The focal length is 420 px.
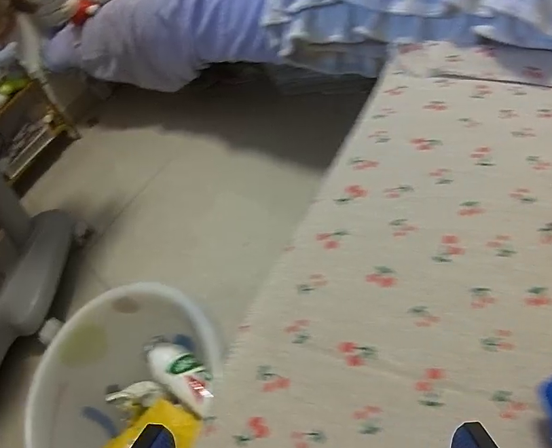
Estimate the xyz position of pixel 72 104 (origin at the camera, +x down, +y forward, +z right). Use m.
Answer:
(-0.550, 1.606, -0.864)

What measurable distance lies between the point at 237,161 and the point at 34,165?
3.767ft

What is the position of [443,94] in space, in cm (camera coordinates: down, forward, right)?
(-10.9, 30.3, 12.8)

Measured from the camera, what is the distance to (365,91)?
0.894m

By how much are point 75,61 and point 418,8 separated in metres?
1.216

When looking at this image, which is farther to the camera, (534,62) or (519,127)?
(534,62)

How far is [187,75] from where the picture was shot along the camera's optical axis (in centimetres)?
94.7

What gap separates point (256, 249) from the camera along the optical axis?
71.5 cm

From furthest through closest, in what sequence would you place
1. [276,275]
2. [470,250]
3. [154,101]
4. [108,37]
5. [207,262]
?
[154,101] → [108,37] → [207,262] → [276,275] → [470,250]

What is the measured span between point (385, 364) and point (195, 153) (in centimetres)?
89.4

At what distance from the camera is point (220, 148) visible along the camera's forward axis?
974 millimetres

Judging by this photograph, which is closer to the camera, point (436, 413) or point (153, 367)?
point (436, 413)

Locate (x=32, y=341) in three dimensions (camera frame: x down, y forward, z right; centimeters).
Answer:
(24.0, 84.2, -58.3)

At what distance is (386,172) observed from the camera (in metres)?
0.270

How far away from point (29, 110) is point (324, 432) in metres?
1.737

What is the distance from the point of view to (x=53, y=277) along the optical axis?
0.819 meters

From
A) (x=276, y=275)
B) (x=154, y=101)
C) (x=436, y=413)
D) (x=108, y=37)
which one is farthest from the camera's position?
(x=154, y=101)

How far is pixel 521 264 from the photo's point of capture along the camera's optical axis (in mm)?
191

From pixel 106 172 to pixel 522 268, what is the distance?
119.1cm

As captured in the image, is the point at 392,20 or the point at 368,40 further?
the point at 368,40

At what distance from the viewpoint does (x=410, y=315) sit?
0.198 m

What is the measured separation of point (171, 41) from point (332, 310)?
812 millimetres

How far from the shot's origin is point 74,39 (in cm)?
115.0
